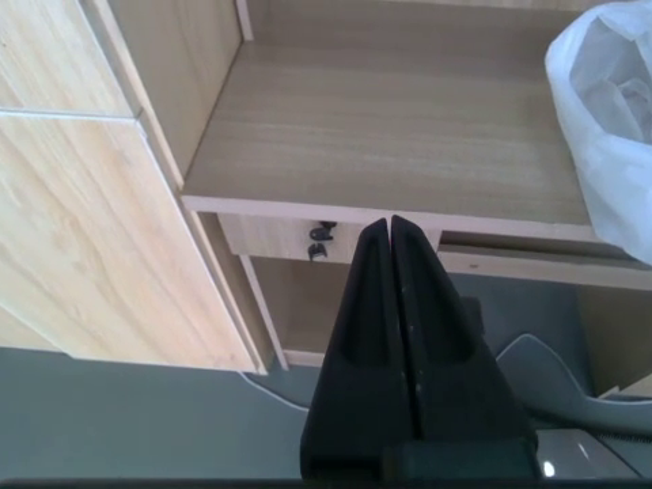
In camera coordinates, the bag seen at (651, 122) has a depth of 0.56 meters.
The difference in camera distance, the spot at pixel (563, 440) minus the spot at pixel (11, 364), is -0.18 meters.
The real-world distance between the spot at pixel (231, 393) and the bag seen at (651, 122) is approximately 1.03 meters.
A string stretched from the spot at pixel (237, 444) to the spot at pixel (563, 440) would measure 0.78 meters.
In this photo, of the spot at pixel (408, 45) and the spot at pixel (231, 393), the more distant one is the spot at pixel (231, 393).
